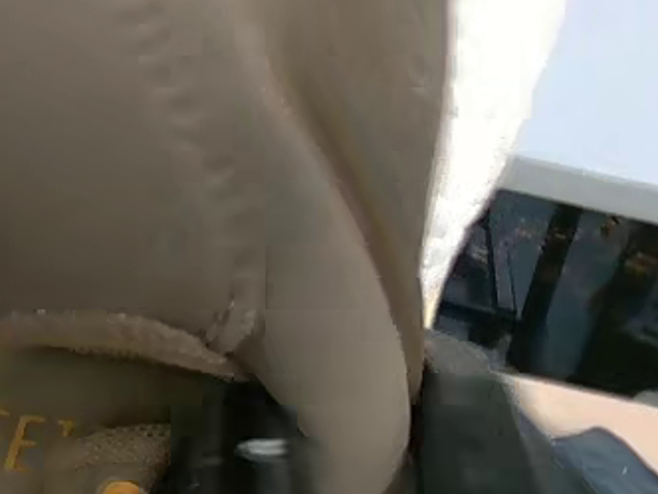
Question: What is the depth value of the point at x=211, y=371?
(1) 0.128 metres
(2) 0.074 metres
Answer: 2

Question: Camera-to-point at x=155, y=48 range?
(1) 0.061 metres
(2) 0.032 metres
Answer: 1

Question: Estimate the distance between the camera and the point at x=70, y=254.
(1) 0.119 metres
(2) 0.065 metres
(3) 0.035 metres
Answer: 2

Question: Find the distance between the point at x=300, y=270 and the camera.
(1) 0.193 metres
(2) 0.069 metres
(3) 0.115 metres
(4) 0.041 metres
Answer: 2

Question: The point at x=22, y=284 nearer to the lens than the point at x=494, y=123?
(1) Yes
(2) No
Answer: 1

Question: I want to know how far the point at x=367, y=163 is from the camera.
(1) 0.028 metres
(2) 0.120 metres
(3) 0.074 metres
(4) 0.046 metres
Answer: 3

